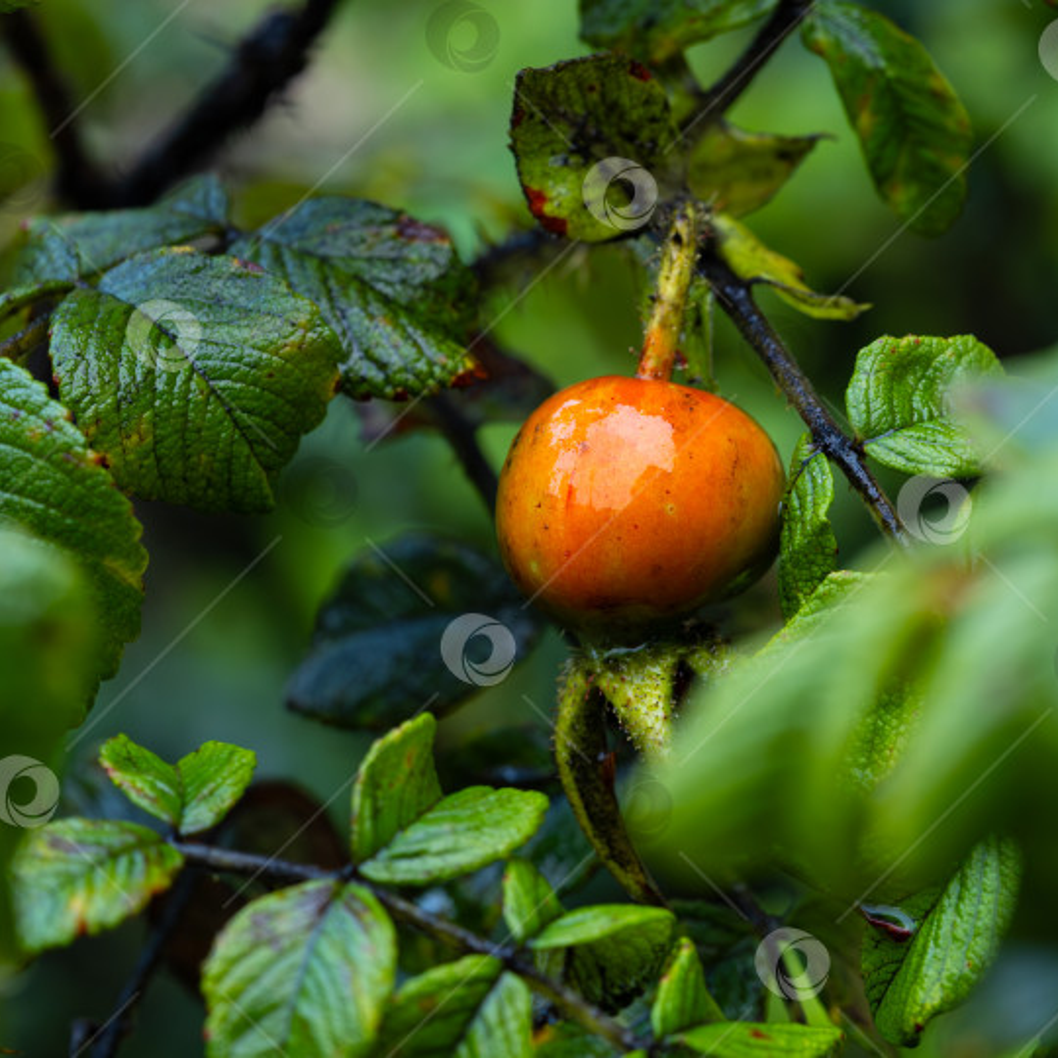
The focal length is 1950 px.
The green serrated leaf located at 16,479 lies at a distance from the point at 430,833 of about 0.04 meters.
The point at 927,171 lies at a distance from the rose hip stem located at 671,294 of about 0.03 meters.
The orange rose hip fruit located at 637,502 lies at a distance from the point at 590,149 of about 0.04 meters.
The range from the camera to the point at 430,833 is 0.15 meters.
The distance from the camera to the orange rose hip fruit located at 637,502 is 0.16 meters.
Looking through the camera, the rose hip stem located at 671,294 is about 0.17 meters away.
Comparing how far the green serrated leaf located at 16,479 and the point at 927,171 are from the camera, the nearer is the green serrated leaf located at 16,479.
